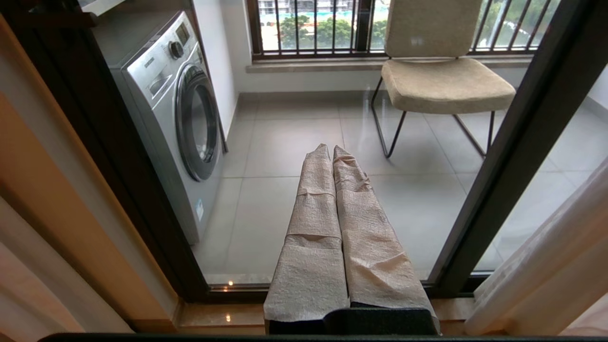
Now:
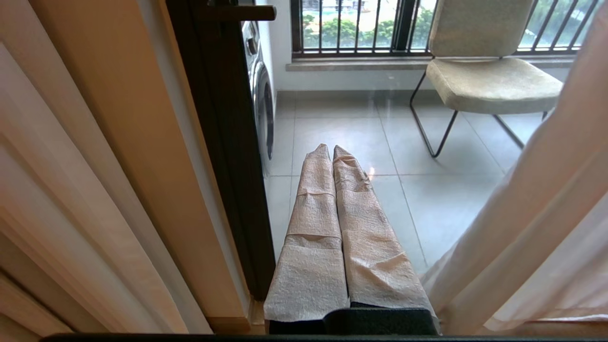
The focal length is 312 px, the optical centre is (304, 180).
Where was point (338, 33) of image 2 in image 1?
[297, 35]
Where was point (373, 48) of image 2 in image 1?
[333, 49]
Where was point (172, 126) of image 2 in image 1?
[27, 132]
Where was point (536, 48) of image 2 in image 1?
[494, 48]
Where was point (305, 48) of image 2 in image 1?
[265, 50]
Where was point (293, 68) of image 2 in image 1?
[253, 70]
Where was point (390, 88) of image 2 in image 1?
[350, 89]
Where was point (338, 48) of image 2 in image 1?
[298, 50]
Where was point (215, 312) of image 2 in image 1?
[138, 315]
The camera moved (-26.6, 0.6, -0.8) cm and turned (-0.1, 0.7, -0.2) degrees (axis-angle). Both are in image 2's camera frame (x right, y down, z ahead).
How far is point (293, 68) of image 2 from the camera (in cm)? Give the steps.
In image 1: (253, 70)
Lens distortion: small
Corrected for the turn = (253, 70) rotated by (0.1, -0.7, 0.2) degrees = (249, 69)
Parallax in x = 249 - 293 = -44 px
Pixels from centre = 249 - 304 = -55 px
Depth = (focal length * move right - pixels from centre * move ahead) / parallax = (312 * (-26.6) - (-55) * (-0.8)) / (-44) = (-8299.2 - 44) / (-44) = -8343.2 / (-44) = 189.6 cm
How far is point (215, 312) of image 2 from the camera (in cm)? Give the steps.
In image 1: (138, 315)
Lens distortion: small
Corrected for the turn = (138, 315) rotated by (0.1, -0.7, 0.2) degrees = (133, 315)
Parallax in x = 133 - 215 = -82 px
Pixels from centre = 133 - 304 = -171 px
Depth = (focal length * move right - pixels from centre * move ahead) / parallax = (312 * (-26.6) - (-171) * (-0.8)) / (-82) = (-8299.2 - 136.8) / (-82) = -8436 / (-82) = 102.9 cm
